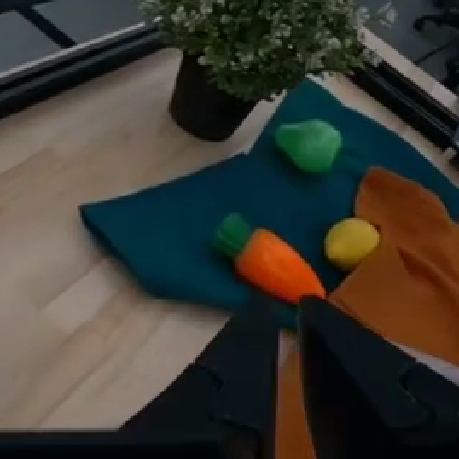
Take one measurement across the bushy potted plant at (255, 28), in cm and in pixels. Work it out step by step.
Real size ~ 14.3 cm
Opposite edges: (159, 28), (360, 28)
Size in pixels = 360 - 159 = 201 px
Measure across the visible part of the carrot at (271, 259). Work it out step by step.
Real size ~ 3.6 cm
Opposite edges: (254, 284), (284, 243)
Size in pixels = sqrt((284 - 254)**2 + (284 - 243)**2) = 51 px
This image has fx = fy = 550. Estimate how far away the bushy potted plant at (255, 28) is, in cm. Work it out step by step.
Distance from the camera = focal length * real size / size in pixels = 550 * 14.3 / 201 = 39.1 cm
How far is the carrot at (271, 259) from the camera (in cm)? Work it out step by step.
Distance from the camera = focal length * real size / size in pixels = 550 * 3.6 / 51 = 38.8 cm
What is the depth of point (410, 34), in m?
3.492
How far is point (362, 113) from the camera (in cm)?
62.9
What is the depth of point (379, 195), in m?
0.534
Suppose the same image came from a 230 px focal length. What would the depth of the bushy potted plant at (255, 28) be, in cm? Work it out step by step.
Distance from the camera = focal length * real size / size in pixels = 230 * 14.3 / 201 = 16.4 cm
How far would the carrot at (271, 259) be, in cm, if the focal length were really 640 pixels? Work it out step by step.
Distance from the camera = focal length * real size / size in pixels = 640 * 3.6 / 51 = 45.2 cm
